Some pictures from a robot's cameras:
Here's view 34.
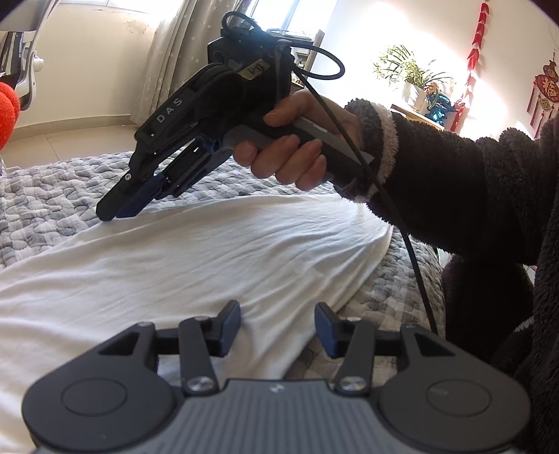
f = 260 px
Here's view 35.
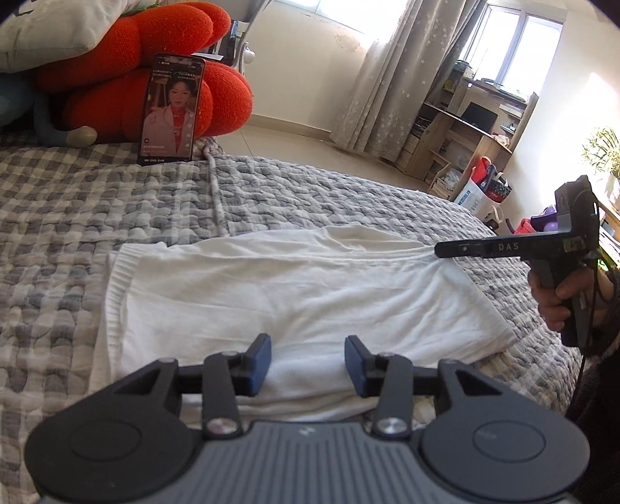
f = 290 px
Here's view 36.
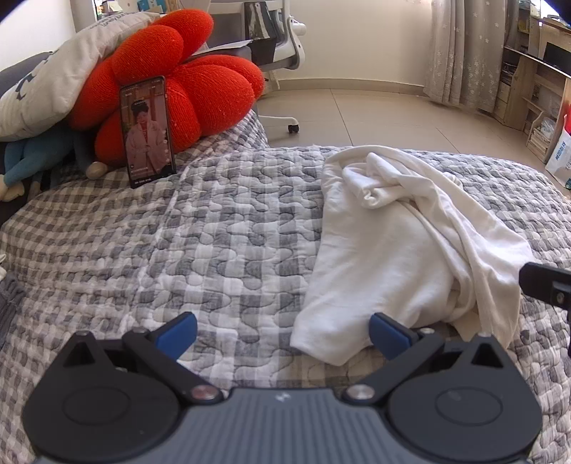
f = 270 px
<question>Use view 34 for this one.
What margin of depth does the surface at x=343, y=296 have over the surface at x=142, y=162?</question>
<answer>5.4 centimetres</answer>
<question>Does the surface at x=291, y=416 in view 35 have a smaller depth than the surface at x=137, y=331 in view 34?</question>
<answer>No</answer>
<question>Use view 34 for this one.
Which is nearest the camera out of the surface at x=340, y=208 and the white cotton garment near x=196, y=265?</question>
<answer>The white cotton garment near x=196, y=265</answer>
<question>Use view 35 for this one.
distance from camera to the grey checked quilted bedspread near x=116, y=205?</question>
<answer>24.7 centimetres</answer>
